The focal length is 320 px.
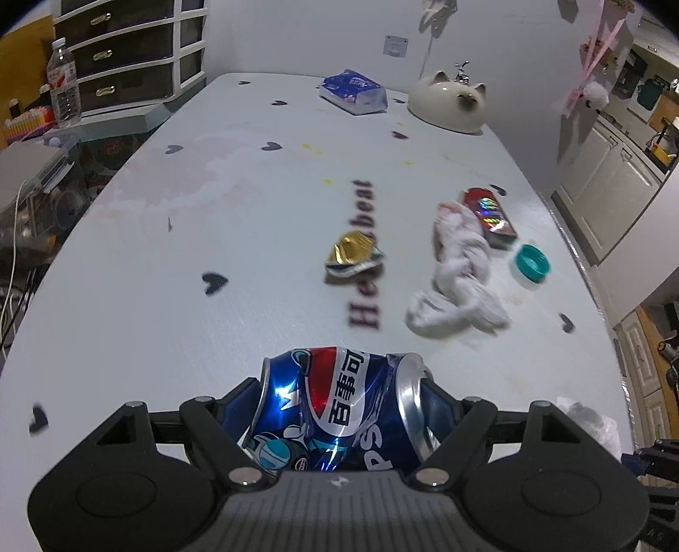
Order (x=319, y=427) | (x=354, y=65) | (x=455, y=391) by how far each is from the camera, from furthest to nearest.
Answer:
(x=354, y=65), (x=455, y=391), (x=319, y=427)

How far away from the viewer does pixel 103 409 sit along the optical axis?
0.186 m

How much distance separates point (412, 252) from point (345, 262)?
90 mm

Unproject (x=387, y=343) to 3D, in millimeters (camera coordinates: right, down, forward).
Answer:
(41, 28, 261)

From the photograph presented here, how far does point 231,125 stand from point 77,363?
16.80 inches

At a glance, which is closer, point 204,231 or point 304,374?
point 304,374

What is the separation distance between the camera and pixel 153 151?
375mm

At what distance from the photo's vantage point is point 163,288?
0.835 feet

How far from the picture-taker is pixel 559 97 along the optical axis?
576 millimetres

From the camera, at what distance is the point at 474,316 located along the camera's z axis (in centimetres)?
28.2

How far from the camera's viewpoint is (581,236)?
1.773 meters

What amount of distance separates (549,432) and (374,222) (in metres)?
0.302

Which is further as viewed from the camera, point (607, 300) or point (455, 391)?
point (607, 300)

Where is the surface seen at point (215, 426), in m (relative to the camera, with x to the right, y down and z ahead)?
(-0.035, 0.033, 0.081)

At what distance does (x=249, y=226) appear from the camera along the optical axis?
0.311 metres

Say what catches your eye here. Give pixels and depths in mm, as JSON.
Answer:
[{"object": "bent can", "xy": [340, 408], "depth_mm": 130}]

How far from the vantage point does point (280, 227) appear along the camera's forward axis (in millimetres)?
316

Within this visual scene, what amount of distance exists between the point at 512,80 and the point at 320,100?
1.760 feet
